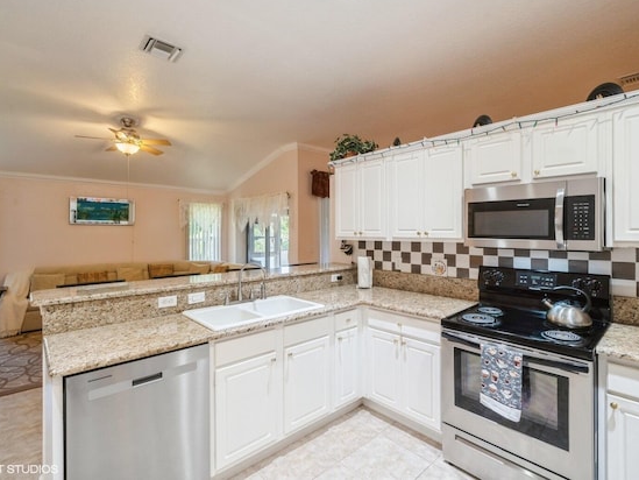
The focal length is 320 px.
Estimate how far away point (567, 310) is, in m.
1.808
